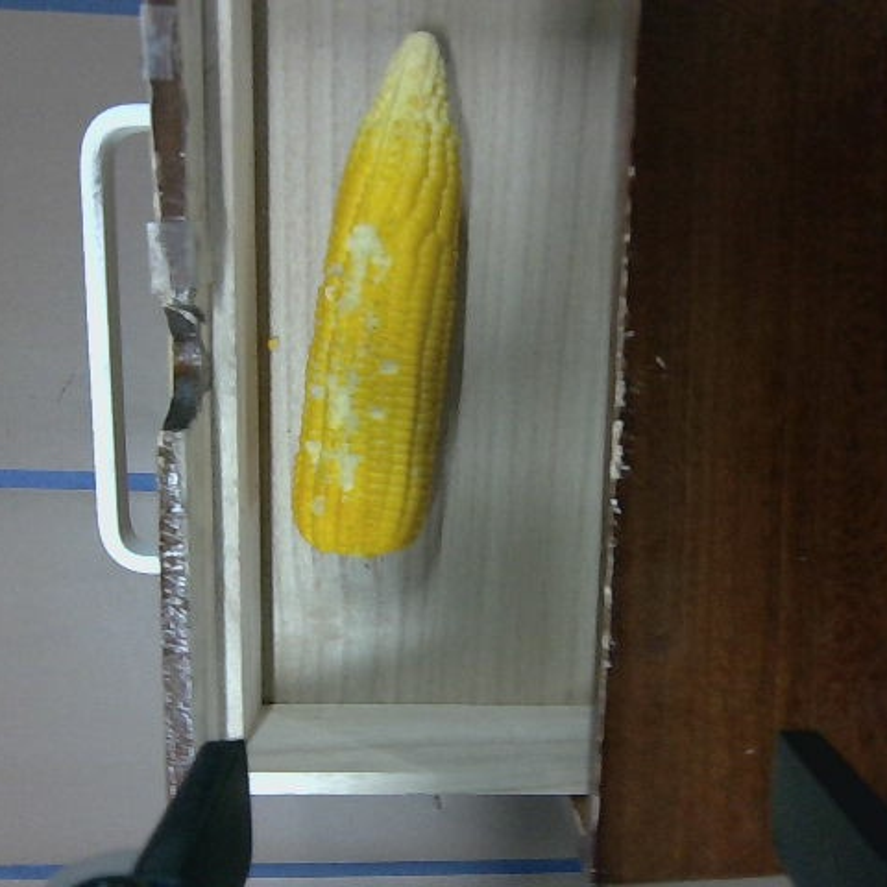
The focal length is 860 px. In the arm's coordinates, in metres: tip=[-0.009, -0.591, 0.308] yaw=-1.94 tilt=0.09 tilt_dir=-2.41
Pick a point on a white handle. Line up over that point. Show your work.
White handle: at (122, 121)
Going straight down, the gripper lands at: (433, 515)
Offset right in the picture: about -0.104 m
Offset up in the picture: about 0.149 m
Picture right, in the arm's axes = (cos(yaw), sin(yaw)) = (cos(-1.94), sin(-1.94)) = (-0.361, -0.933)
Picture up, in the arm's axes = (-sin(yaw), cos(yaw)) = (0.933, -0.361)
Move = offset right * picture right + offset up * picture up = -0.104 * (-0.361, -0.933) + 0.149 * (0.933, -0.361) = (0.177, 0.043) m
Goal = tip + move = (-0.009, -0.591) + (0.177, 0.043) = (0.168, -0.548) m
Distance to move = sqrt(0.177^2 + 0.043^2) = 0.182 m
Lined up before the move (within 0.02 m)? 0.182 >= 0.02, so no
